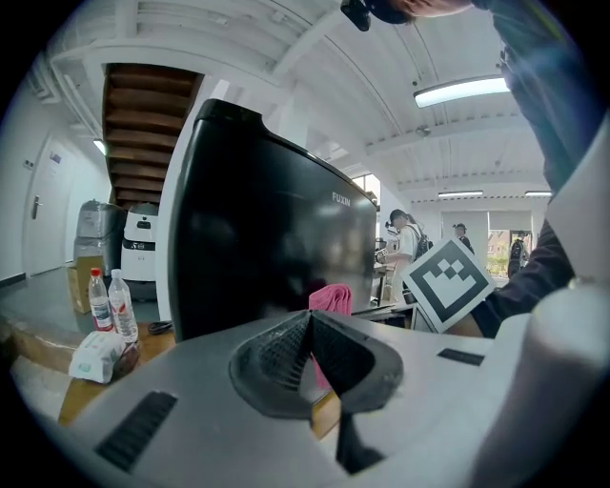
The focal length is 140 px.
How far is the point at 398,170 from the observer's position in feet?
9.244

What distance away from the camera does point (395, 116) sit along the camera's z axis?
1.442 meters

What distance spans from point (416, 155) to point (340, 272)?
3290 millimetres

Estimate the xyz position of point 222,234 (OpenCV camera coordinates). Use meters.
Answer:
(-0.075, -0.005, 0.117)

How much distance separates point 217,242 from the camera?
0.377 ft

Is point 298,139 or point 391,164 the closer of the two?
point 298,139

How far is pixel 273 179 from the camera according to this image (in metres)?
0.146

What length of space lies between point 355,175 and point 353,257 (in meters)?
7.195

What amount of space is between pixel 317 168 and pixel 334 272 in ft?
0.527

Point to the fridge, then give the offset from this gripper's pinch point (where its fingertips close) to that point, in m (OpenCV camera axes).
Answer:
[268,238], offset (-0.049, -0.055, 0.037)

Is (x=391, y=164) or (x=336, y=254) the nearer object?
(x=336, y=254)

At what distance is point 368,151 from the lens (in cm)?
219.9

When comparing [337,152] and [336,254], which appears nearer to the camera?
[336,254]

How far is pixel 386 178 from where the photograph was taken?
116.94 inches

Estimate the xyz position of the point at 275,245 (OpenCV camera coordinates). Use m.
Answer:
(-0.034, 0.005, 0.153)

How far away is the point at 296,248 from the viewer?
17.3 centimetres

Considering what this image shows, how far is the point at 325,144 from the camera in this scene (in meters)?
5.189

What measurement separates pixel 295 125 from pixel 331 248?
60.02 inches
